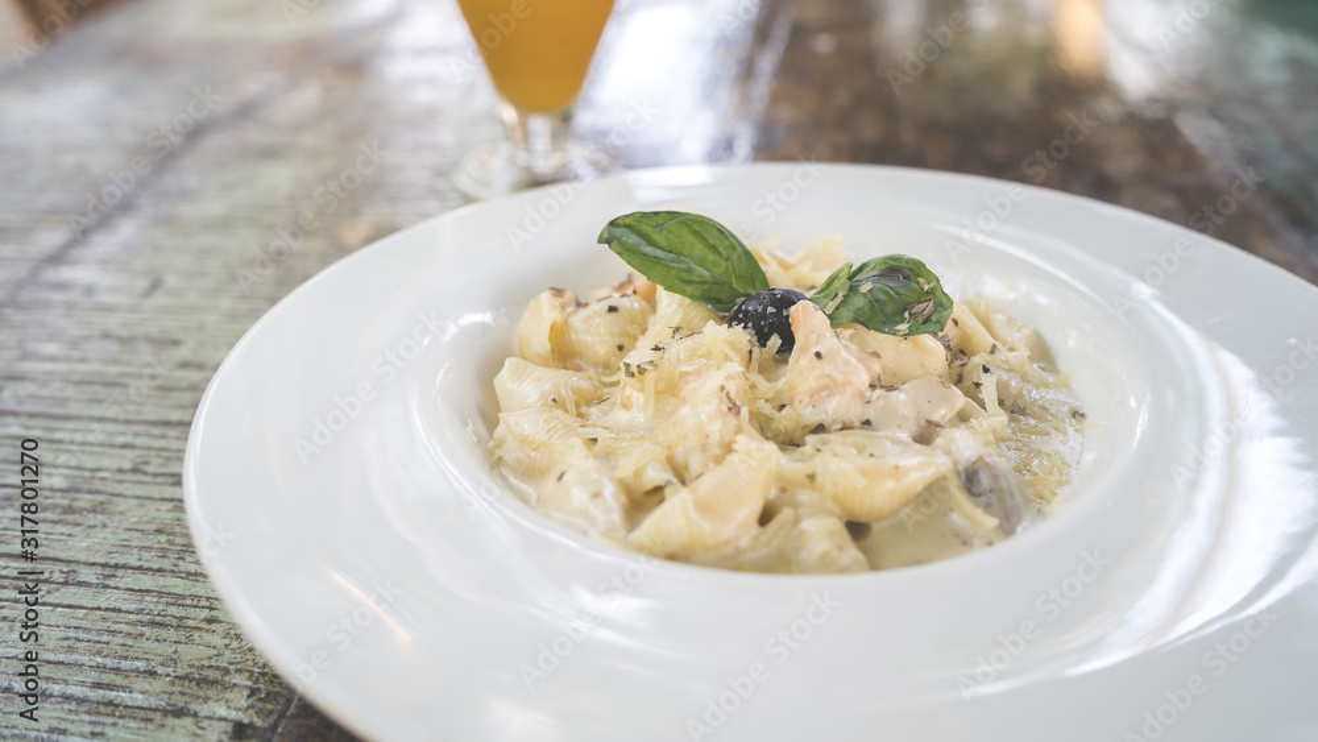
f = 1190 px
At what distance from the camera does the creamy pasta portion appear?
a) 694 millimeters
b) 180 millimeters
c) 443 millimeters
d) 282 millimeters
d
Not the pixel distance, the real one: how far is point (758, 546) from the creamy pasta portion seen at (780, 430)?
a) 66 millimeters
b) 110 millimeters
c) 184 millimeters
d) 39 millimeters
d
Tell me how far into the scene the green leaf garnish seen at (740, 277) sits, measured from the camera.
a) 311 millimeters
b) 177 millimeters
a
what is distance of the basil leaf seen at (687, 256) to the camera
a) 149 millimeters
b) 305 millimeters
b
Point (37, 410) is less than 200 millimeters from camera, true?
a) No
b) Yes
a
